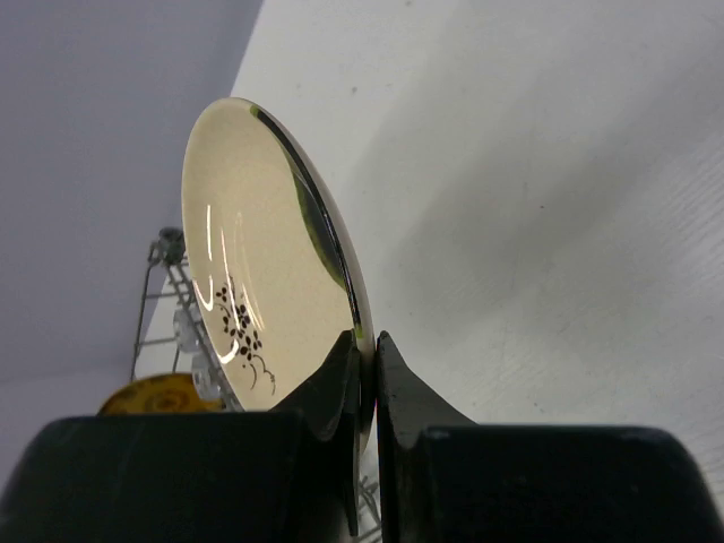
What's the camera's distance to pixel 604,209 (mm)?
219mm
Which is closer: pixel 566,139, pixel 453,37?
pixel 566,139
How much distance separates the camera from pixel 127,356 (mm)?
935mm
Is pixel 223,187 less than 500mm away from where the picture was taken? Yes or no?
yes
For this image, is the camera closer to pixel 609,98 or not, when compared with pixel 456,304? Yes or no?
yes
